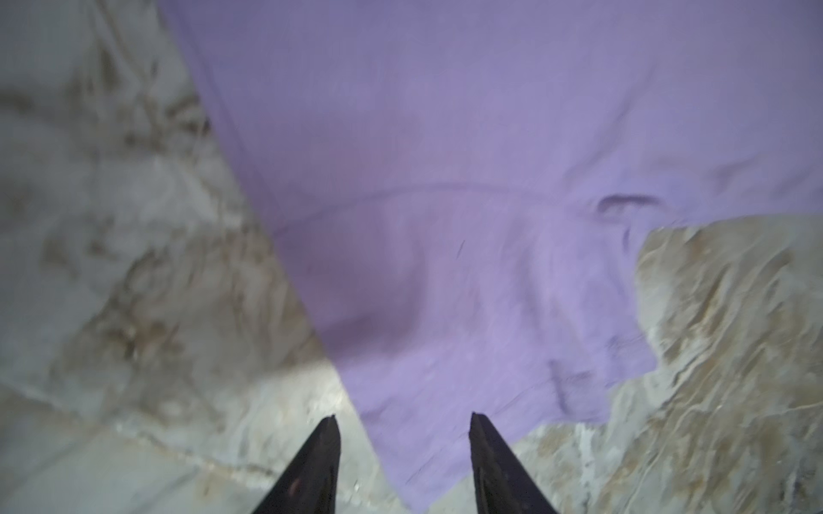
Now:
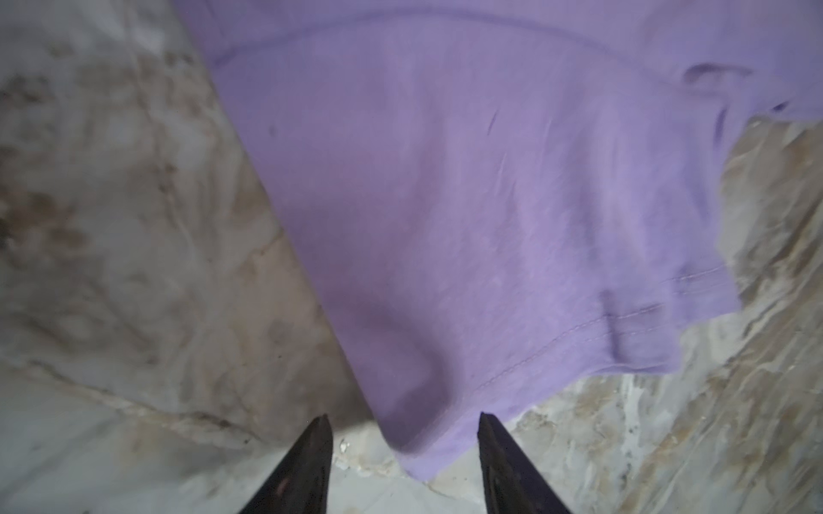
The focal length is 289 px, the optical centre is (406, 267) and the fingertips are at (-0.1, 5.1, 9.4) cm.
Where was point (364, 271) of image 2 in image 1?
[371, 354]
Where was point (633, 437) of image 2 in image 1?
[589, 470]
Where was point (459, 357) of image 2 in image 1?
[443, 414]
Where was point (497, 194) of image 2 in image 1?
[467, 296]
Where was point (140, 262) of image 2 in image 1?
[217, 360]
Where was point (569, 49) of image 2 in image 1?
[513, 199]
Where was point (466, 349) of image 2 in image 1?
[448, 408]
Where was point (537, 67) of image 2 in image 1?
[490, 211]
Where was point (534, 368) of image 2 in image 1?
[502, 420]
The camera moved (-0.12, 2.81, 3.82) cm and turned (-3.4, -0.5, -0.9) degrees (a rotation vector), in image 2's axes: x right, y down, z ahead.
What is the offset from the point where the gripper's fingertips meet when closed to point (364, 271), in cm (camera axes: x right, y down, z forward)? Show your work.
Match in image 1: (371, 354)
Lens distortion: small, but non-square pixels can throw off triangulation
Depth ~ 9.5 cm
Right of the camera = (x - centre x) * depth / focal length = (364 - 406) * 9.5 / 289 = -1.4 cm
Down from the camera = (y - centre y) * depth / focal length = (271 - 267) * 9.5 / 289 = 0.1 cm
From the fingertips = (right, down, depth) - fingertips = (-1.4, 0.1, 9.5) - (-0.1, 5.1, 9.4) = (-1.3, -5.0, 0.1) cm
Between the fingers? no
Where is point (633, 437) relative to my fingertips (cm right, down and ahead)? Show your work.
Match in image 1: (589, 470)
Lens distortion: small
Corrected for the turn = (589, 470) rotated by (3.4, 0.5, 0.9) degrees = (582, 449)
Disparity in x = 582 - 633 = -51 px
Pixels from centre = 582 - 406 = 176 px
Depth = (focal length * move right - pixels from centre * move ahead) / disparity = (289 * (-0.12) - 176 * 3.82) / (-51) = (-34.68 - 672.32) / (-51) = -707 / (-51) = 13.9 cm
Right of the camera ~ 11.0 cm
Down from the camera ~ 7.6 cm
From the fingertips = (right, down, depth) - fingertips = (11.0, 7.6, 13.9) - (-0.1, 5.1, 9.4) = (11.1, 2.5, 4.5) cm
Between the fingers? no
